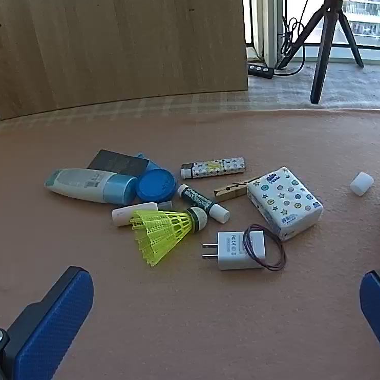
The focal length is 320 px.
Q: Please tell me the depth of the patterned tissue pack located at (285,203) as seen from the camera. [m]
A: 0.325
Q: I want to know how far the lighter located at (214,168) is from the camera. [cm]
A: 39.4
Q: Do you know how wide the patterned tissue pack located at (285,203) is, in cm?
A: 5.7
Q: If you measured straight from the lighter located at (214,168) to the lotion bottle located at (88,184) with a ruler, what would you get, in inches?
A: 6.3
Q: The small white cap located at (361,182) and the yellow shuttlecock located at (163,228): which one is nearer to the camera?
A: yellow shuttlecock
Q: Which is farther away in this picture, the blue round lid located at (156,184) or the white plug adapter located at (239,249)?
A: blue round lid
